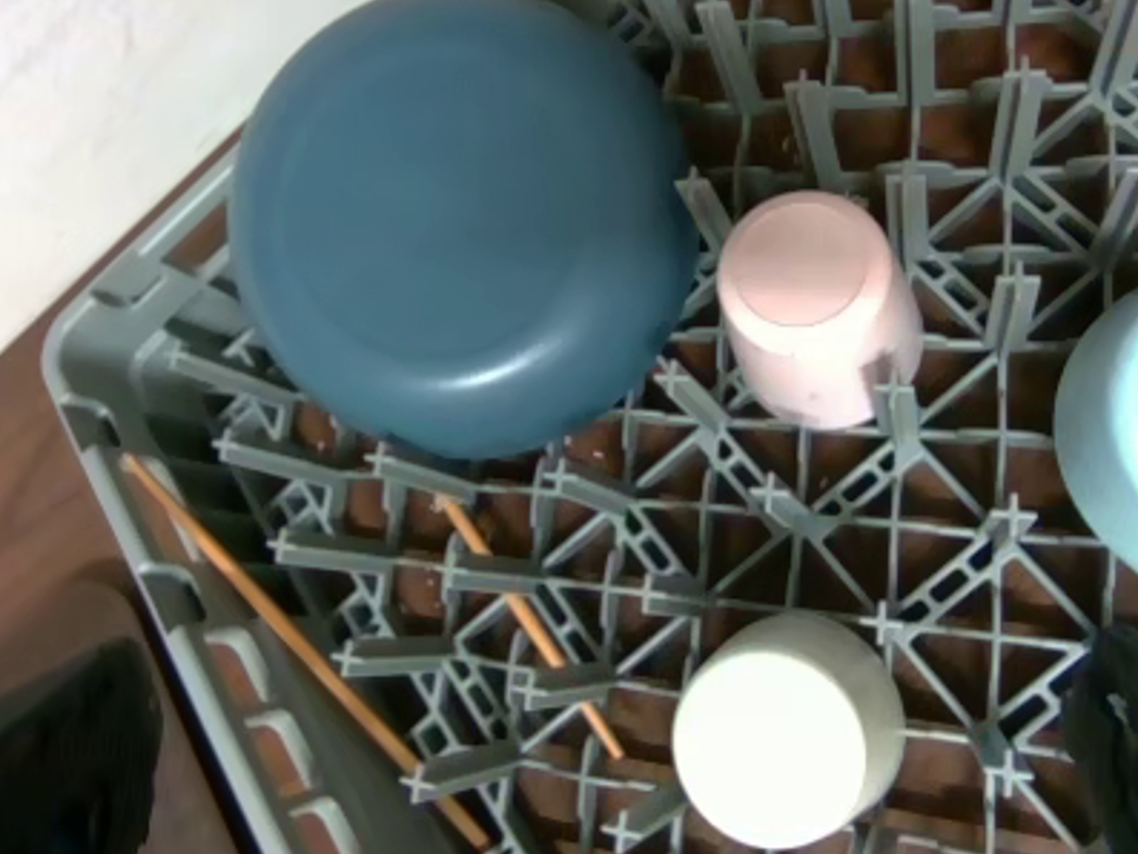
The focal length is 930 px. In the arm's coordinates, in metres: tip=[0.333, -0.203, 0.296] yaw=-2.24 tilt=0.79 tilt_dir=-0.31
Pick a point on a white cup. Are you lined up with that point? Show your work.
White cup: pixel (783, 735)
Going straight down, the gripper lands at: (823, 680)
Offset right in the picture ≈ -0.012 m
Offset up in the picture ≈ -0.015 m
Picture right, in the arm's axes = (cos(yaw), sin(yaw)) = (cos(-2.24), sin(-2.24)) = (-0.620, -0.784)
Picture up, in the arm's axes = (-sin(yaw), cos(yaw)) = (0.784, -0.620)
Move = offset right × picture right + offset up × picture up = -0.012 × (-0.620, -0.784) + (-0.015) × (0.784, -0.620) = (-0.004, 0.019) m
New position = tip + move = (0.333, -0.203) + (-0.004, 0.019) = (0.329, -0.184) m
Length of the move = √((-0.004)² + 0.019²) = 0.019 m
Lined up (within 0.02 m)? 0.019 < 0.02, so yes
